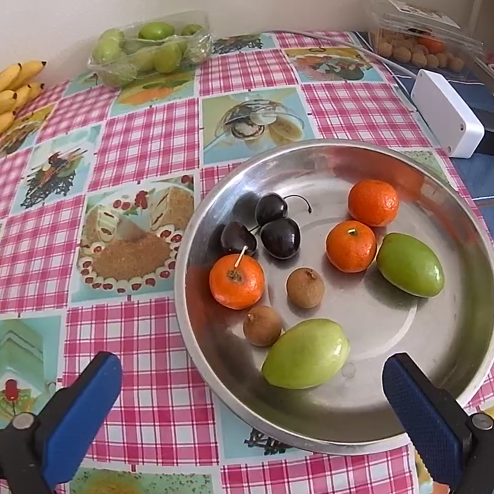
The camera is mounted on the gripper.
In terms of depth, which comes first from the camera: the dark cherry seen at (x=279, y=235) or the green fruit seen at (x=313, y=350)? the green fruit
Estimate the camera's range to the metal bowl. 195 mm
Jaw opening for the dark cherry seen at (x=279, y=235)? 28 mm
